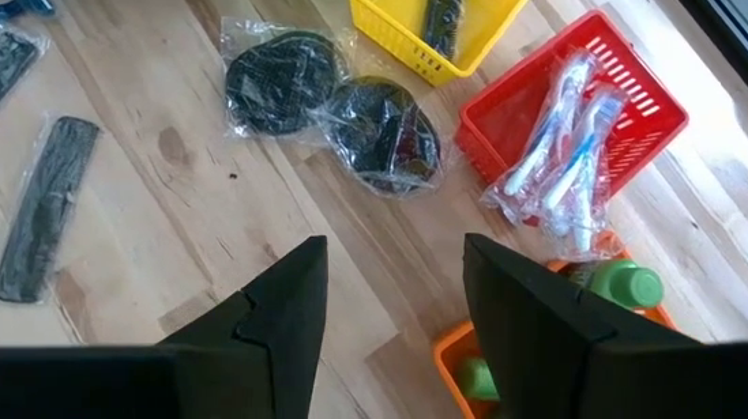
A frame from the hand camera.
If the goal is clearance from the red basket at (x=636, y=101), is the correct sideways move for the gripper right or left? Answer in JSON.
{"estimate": "left"}

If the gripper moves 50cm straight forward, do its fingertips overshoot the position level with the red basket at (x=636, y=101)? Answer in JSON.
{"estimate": true}

